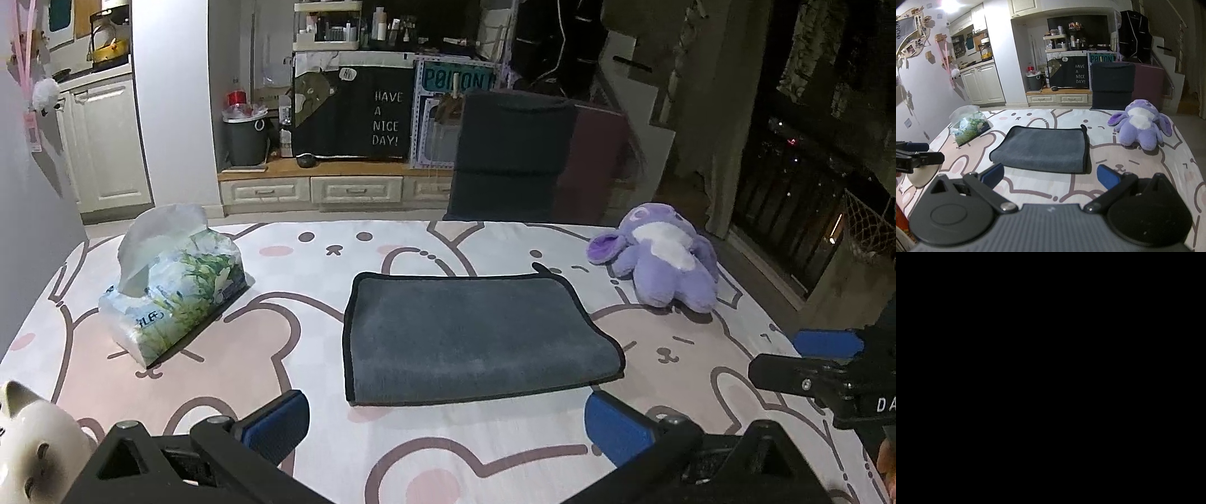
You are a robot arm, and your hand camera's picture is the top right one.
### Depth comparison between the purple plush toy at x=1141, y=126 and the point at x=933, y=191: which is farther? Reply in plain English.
Between the purple plush toy at x=1141, y=126 and the point at x=933, y=191, the more distant from the lens is the purple plush toy at x=1141, y=126.

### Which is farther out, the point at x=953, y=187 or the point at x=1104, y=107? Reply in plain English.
As for the point at x=953, y=187 and the point at x=1104, y=107, the farther away is the point at x=1104, y=107.

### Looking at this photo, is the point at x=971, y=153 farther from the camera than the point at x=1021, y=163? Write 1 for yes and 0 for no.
1

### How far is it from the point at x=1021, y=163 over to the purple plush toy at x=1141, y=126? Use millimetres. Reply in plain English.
distance from the point at x=1021, y=163 to the purple plush toy at x=1141, y=126 is roughly 383 millimeters

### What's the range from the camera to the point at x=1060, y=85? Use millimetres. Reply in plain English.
The point at x=1060, y=85 sits 2164 millimeters from the camera.

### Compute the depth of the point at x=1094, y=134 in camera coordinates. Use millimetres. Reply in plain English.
The distance between the lens and the point at x=1094, y=134 is 490 millimeters.

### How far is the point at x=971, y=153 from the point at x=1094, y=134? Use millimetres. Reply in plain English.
Measured point to point, the point at x=971, y=153 and the point at x=1094, y=134 are 469 millimeters apart.

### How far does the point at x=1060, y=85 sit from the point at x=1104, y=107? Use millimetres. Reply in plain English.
The distance of the point at x=1104, y=107 from the point at x=1060, y=85 is about 1108 millimeters.

